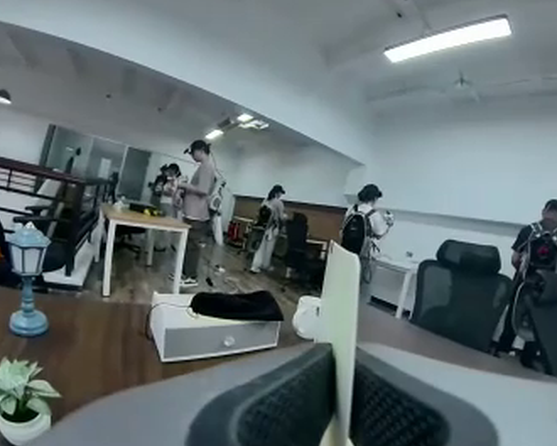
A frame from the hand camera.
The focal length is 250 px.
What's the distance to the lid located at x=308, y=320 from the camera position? 0.59 m
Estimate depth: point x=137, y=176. 5.07 m
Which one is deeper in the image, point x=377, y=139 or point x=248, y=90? Point x=377, y=139
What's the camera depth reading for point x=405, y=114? 3.28 m
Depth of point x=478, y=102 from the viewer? 2.38 m
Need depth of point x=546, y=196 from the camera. 1.71 m
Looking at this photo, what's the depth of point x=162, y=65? 2.18 m
